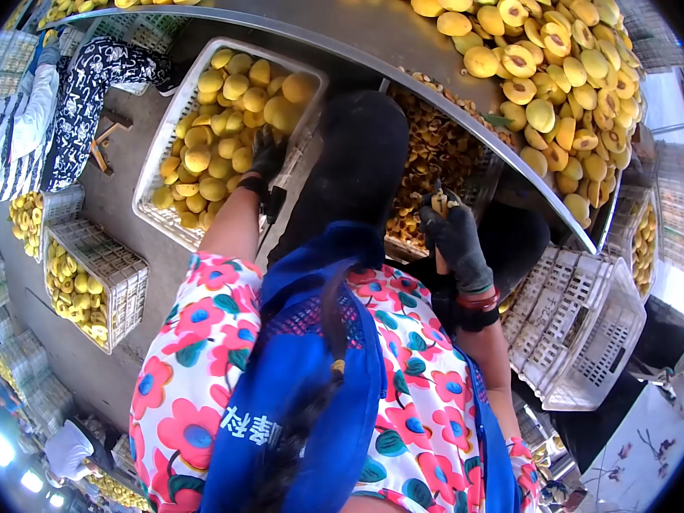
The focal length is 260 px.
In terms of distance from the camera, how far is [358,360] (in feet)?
0.692

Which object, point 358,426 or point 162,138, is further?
point 162,138

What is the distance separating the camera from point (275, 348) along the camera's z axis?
19.8 cm

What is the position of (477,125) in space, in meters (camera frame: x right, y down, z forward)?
(0.226, -0.214, 0.355)

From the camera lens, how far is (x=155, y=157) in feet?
1.751

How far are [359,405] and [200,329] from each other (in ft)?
0.459

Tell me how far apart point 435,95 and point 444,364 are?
0.382 meters

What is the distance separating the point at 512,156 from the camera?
36.5 centimetres

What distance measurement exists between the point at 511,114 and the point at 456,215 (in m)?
0.276

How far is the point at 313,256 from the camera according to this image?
0.389m

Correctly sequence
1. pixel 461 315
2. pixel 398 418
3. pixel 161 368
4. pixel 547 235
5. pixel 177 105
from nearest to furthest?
1. pixel 161 368
2. pixel 398 418
3. pixel 461 315
4. pixel 547 235
5. pixel 177 105

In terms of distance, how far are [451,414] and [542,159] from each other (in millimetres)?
493

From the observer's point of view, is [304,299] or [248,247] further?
[248,247]

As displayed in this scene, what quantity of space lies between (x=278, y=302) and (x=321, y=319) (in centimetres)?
8.9

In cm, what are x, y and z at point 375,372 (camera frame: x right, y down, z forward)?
(2.8, 9.4, 19.9)

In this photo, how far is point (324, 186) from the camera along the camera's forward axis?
376mm

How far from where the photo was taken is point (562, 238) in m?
0.799

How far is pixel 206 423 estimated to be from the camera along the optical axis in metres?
0.118

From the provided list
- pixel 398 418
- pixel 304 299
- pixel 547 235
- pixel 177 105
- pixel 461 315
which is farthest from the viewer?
pixel 177 105

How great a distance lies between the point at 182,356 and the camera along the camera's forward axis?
0.157 metres

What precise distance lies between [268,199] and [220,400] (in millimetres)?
385

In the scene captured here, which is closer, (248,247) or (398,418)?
(398,418)

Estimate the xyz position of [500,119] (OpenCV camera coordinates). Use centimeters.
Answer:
(30.5, -25.9, 38.7)
